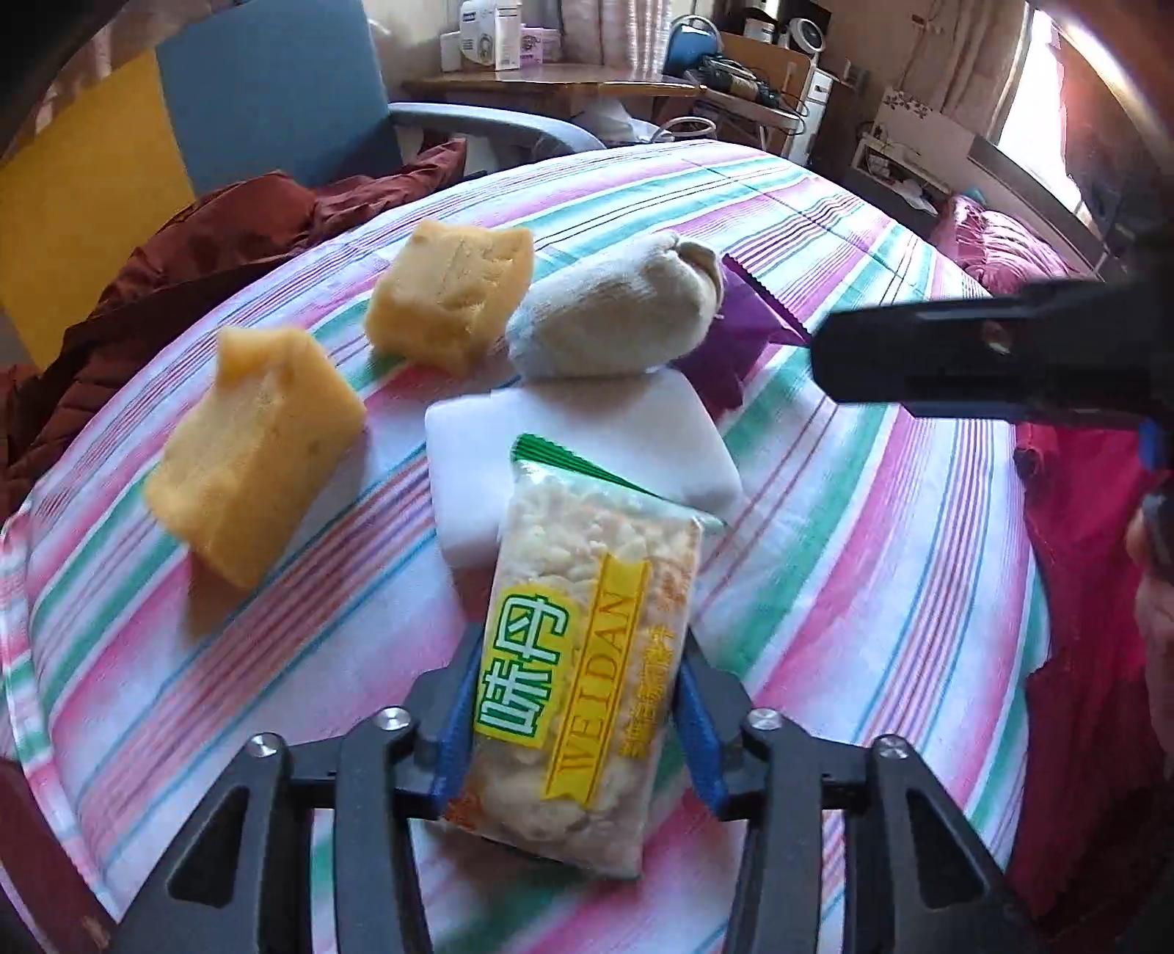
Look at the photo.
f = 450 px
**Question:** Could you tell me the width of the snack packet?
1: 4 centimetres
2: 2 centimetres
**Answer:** 1

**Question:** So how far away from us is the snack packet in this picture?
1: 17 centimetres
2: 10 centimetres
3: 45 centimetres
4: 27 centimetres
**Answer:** 2

